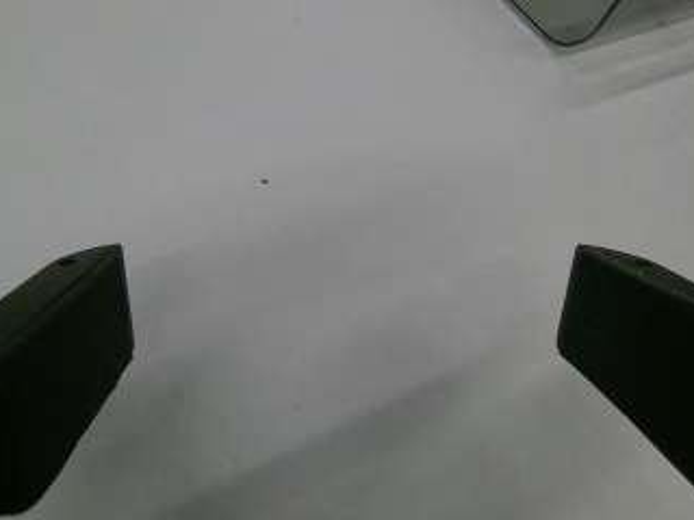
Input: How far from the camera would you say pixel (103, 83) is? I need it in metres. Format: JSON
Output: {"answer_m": 0.145}
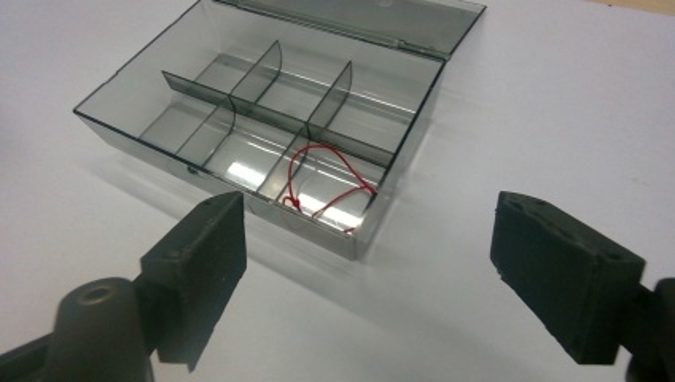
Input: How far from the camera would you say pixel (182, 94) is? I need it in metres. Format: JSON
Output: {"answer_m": 0.254}
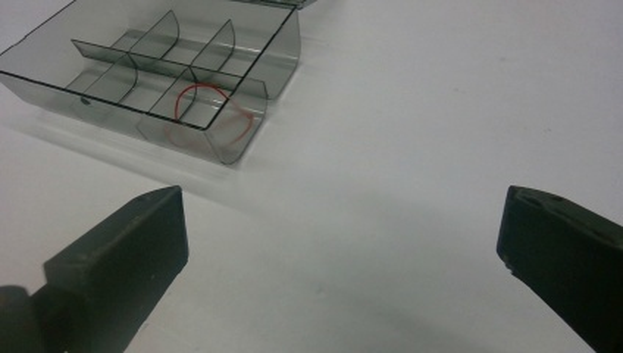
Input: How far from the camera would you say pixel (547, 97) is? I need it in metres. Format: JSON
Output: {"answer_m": 0.218}
